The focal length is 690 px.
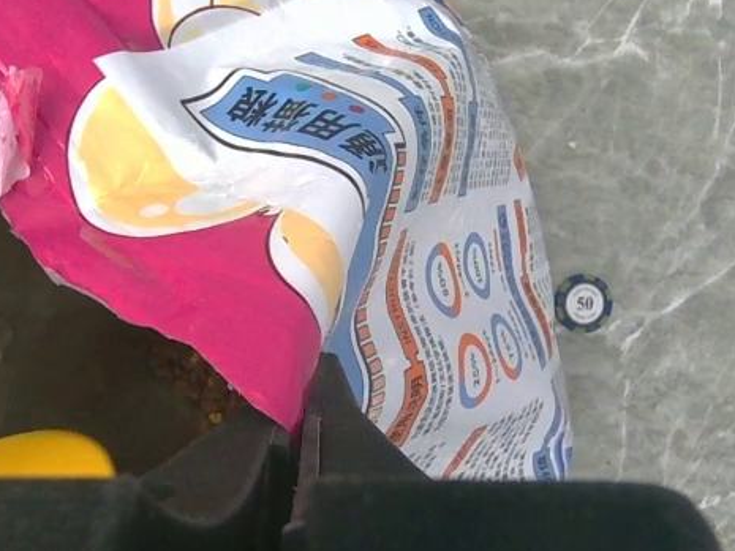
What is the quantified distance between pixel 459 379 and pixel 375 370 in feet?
0.152

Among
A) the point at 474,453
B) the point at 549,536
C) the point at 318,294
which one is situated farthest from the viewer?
the point at 474,453

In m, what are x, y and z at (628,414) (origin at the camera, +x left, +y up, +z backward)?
(-0.178, -0.095, -0.477)

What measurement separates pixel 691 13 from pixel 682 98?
5.8 cm

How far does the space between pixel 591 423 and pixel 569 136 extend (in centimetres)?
19.4

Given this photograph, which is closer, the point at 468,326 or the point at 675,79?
the point at 468,326

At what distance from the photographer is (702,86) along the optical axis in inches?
18.72

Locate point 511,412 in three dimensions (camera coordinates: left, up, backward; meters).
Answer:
(-0.051, -0.049, -0.248)

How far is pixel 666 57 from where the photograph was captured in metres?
0.470

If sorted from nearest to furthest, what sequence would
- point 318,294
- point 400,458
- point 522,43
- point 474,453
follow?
point 400,458 → point 318,294 → point 474,453 → point 522,43

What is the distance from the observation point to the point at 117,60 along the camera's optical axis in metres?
0.149

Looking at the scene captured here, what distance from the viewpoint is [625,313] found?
473 millimetres

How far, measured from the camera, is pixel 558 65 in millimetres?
458

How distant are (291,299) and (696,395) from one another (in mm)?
437

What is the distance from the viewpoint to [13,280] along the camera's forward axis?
17.4 cm

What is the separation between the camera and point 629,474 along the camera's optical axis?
479 mm

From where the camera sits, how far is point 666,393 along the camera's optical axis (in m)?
0.481

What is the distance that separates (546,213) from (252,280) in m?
0.363

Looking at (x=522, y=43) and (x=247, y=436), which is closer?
(x=247, y=436)

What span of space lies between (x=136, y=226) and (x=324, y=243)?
1.48 inches

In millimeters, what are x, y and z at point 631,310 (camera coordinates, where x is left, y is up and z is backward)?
(-179, -24, -474)

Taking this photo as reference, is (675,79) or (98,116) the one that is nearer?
(98,116)

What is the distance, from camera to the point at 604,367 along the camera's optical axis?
1.550 feet
